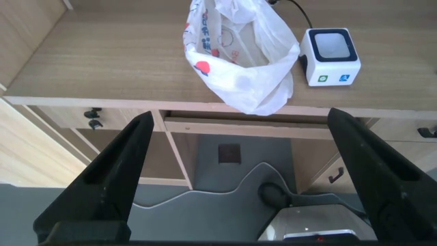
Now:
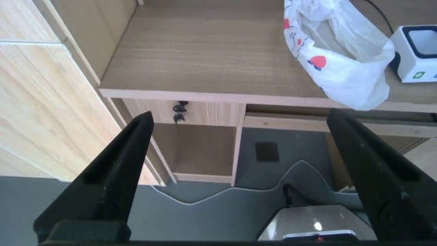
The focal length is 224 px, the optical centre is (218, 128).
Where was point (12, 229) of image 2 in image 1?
out of view
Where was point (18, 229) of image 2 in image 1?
out of view
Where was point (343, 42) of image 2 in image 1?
[260, 45]
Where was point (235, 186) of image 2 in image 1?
[194, 189]
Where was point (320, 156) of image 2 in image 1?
[282, 158]
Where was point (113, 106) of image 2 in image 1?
[32, 112]
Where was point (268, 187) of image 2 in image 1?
[227, 190]
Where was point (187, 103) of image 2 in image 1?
[101, 109]
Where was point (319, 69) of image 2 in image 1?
[206, 74]
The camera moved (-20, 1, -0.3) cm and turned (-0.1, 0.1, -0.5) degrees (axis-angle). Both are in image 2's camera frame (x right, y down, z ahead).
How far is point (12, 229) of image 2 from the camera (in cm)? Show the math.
Same point in image 1: out of view, so can't triangulate
Depth by eye ~ 100.2 cm
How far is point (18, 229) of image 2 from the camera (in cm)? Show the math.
Same point in image 1: out of view, so can't triangulate
Depth by eye ~ 100.2 cm
